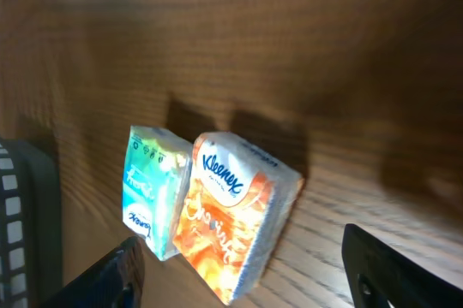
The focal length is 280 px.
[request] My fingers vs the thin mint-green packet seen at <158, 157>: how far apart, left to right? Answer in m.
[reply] left by 0.045 metres
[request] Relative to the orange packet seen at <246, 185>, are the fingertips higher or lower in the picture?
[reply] lower
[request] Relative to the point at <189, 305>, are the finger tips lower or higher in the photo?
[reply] higher
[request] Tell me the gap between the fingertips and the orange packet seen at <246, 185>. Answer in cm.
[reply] around 3.6 centimetres
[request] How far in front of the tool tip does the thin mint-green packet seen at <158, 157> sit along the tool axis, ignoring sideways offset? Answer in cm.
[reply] around 7.4 centimetres
